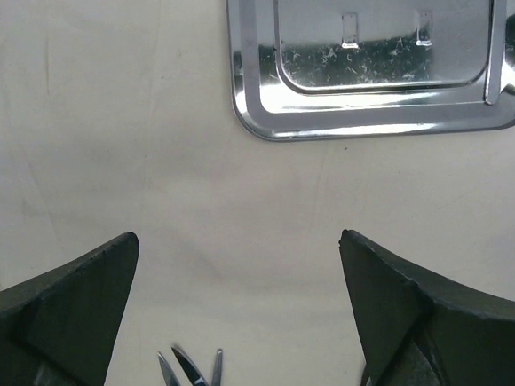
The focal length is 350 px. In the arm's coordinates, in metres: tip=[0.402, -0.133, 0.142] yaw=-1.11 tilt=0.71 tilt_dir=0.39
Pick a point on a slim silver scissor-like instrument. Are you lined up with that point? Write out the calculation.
Slim silver scissor-like instrument: pixel (191, 370)
Going straight down, the gripper lands at: (235, 189)
Offset right in the picture: about -0.036 m
Offset up in the picture: about -0.156 m
Picture right, in the arm's axes = (cos(yaw), sin(yaw)) = (cos(-1.11), sin(-1.11)) = (0.445, -0.896)
Picture up, in the arm's axes = (-sin(yaw), cos(yaw)) = (0.896, 0.445)
Move = offset right * picture right + offset up * picture up = -0.036 * (0.445, -0.896) + (-0.156) * (0.896, 0.445) = (-0.156, -0.037) m
New position = tip + move = (0.402, -0.133) + (-0.156, -0.037) = (0.246, -0.170) m
Length of the move = sqrt((-0.156)^2 + (-0.037)^2) = 0.160 m
Lined up (within 0.02 m)? 0.160 >= 0.02, so no
